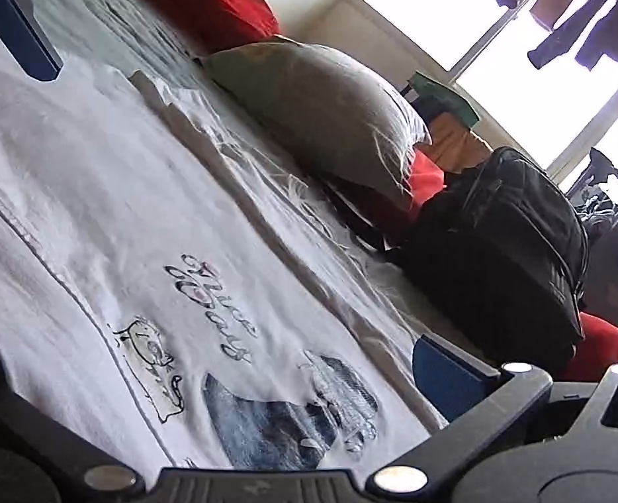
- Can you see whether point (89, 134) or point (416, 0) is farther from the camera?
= point (416, 0)
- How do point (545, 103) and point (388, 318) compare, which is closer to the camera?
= point (388, 318)
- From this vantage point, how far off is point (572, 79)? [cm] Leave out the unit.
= 238
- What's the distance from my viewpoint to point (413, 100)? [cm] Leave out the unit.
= 209
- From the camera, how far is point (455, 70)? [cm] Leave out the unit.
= 255
